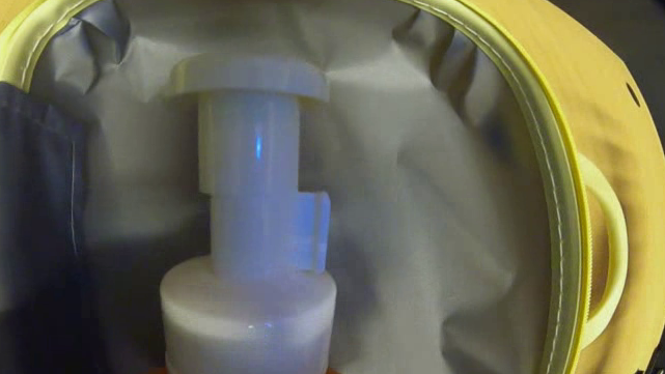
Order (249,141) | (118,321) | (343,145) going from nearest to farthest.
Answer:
(249,141)
(118,321)
(343,145)

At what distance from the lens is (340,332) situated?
0.153m

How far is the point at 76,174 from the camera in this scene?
0.106m

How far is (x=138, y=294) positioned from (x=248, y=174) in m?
0.087

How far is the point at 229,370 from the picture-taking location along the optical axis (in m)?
0.072

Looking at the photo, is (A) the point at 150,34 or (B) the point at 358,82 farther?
(B) the point at 358,82

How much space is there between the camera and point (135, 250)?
4.68 inches

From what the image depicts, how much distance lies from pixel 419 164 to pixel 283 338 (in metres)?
0.130

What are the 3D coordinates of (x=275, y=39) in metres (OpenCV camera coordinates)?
(-0.024, -0.088, 0.156)

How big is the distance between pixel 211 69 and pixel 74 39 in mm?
83

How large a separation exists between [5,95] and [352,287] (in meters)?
0.174

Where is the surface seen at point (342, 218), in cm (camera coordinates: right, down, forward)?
(0.5, 1.7, 16.3)

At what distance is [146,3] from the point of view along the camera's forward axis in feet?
0.376

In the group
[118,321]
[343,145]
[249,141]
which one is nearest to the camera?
[249,141]

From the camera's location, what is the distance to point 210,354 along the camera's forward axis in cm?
7.1

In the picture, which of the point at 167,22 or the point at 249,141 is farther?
the point at 167,22

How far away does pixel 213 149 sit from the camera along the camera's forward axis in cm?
8.4

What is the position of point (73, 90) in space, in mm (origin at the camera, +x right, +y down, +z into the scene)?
(-106, -54, 106)

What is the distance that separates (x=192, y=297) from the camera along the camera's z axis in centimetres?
7.6

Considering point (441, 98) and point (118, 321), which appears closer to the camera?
point (118, 321)

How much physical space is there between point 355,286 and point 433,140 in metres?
0.098

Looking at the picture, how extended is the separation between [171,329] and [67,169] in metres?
0.085

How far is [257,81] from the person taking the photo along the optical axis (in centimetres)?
8.2
